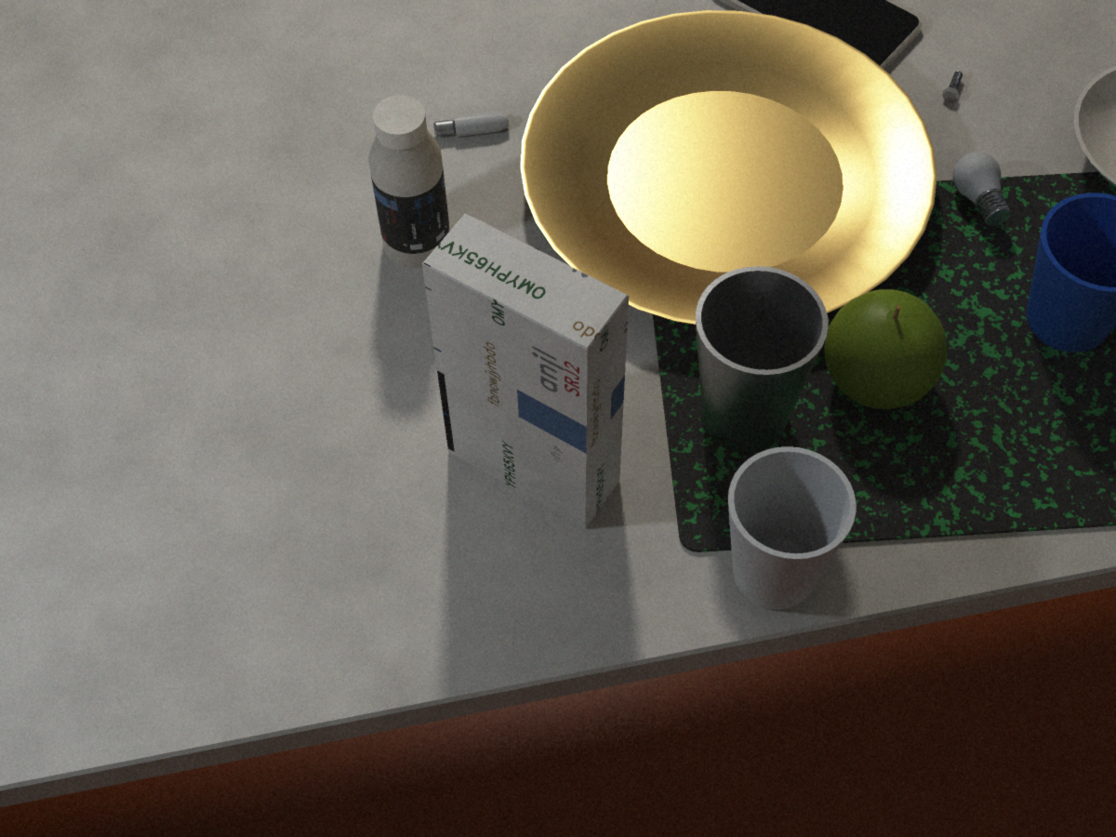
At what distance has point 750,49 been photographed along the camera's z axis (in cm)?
104.2

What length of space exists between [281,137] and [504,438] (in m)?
0.314

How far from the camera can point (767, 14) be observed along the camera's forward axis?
1072mm

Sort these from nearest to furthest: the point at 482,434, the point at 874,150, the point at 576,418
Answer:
the point at 576,418, the point at 482,434, the point at 874,150

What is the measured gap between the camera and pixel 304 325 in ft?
3.108

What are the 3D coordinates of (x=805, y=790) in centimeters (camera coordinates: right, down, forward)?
(24.4, 36.7, 151.4)

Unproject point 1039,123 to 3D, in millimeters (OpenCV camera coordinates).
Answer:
(322, -198, 1028)

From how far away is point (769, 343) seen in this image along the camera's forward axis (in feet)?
2.893

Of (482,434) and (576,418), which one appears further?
(482,434)

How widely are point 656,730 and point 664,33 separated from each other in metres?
0.766

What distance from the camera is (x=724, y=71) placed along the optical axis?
1040 millimetres

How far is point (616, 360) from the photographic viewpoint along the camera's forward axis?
765 mm

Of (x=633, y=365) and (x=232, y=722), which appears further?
(x=633, y=365)

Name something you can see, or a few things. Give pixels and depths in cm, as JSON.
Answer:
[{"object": "plug", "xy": [472, 124], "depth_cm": 101.6}, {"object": "bulb", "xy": [982, 186], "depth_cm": 96.6}]

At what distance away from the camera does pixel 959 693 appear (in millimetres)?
1566

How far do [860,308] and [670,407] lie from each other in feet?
0.409

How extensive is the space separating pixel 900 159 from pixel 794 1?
0.165m

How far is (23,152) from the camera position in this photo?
40.27 inches
